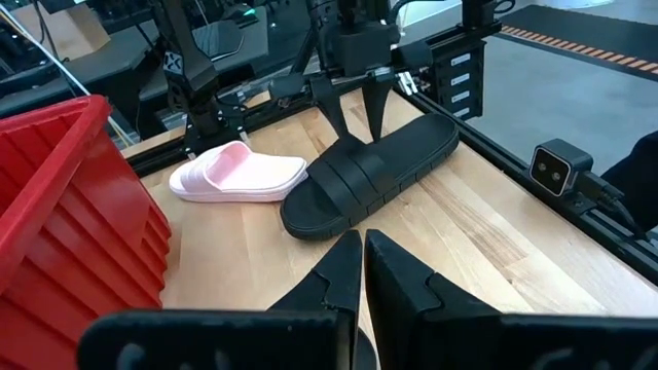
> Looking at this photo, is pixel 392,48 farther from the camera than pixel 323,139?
No.
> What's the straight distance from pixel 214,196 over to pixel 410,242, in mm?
Roughly 311 mm in a straight line.
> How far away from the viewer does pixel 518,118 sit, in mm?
Roughly 1857 mm.
